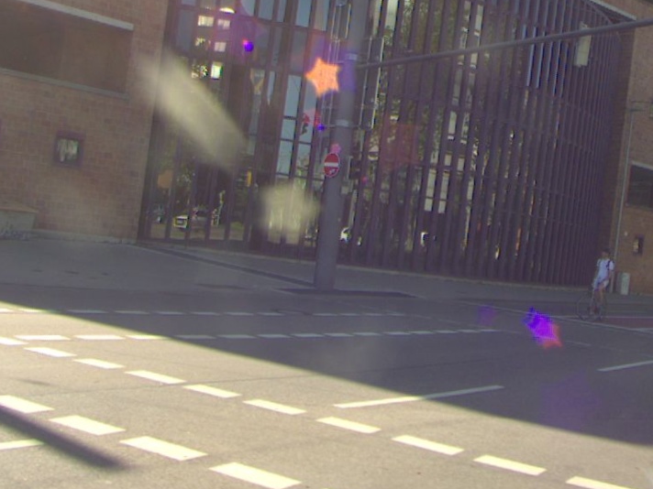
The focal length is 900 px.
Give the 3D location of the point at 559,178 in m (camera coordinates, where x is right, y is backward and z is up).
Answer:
(9.57, -36.29, 2.61)

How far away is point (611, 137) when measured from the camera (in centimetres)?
4320

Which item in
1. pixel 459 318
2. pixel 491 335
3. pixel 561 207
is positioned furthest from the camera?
pixel 561 207

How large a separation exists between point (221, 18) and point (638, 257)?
2555cm

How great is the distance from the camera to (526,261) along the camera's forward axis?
1383 inches

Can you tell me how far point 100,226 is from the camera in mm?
27589

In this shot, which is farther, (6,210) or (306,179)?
(306,179)

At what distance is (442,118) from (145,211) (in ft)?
34.7

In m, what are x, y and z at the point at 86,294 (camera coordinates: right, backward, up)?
(-4.23, -16.45, -0.84)

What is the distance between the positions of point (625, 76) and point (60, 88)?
27.8 meters

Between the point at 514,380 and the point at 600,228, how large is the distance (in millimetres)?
34198

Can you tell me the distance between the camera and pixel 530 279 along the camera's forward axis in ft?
115

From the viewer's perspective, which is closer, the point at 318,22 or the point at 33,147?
the point at 33,147

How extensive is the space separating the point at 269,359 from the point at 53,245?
1640 cm

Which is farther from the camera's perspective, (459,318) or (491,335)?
(459,318)

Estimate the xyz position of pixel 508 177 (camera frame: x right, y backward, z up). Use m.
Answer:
(6.89, -33.63, 2.46)

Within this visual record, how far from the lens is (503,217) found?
111 ft

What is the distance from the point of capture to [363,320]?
1662 cm

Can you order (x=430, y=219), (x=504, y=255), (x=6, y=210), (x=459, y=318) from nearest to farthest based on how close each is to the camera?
(x=459, y=318) → (x=6, y=210) → (x=430, y=219) → (x=504, y=255)

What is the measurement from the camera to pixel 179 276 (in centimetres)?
2204

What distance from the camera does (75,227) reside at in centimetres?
2714

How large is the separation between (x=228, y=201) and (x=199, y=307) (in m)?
13.5

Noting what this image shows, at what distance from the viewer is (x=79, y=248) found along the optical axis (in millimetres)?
25645
